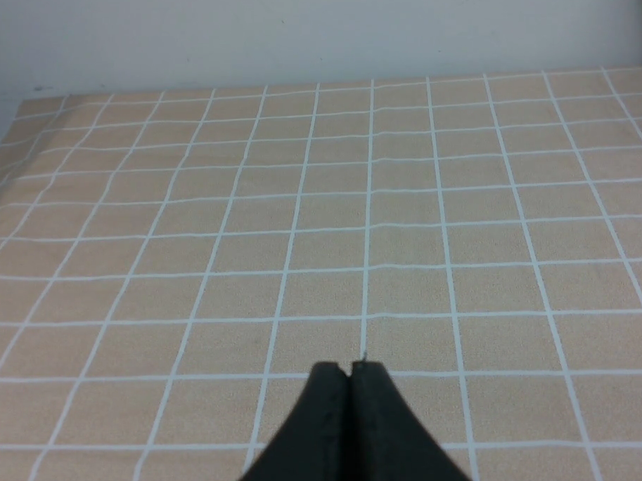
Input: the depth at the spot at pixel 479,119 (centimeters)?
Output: About 48.8 cm.
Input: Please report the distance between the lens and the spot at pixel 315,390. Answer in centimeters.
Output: Depth: 10.1 cm.
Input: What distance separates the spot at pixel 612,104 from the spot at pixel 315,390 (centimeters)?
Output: My estimate is 46.9 cm.
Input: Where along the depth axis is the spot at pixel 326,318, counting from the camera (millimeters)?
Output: Approximately 340 mm.
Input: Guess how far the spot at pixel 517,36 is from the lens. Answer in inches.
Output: 20.8 in or so.
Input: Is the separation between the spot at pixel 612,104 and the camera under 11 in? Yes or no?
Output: No.
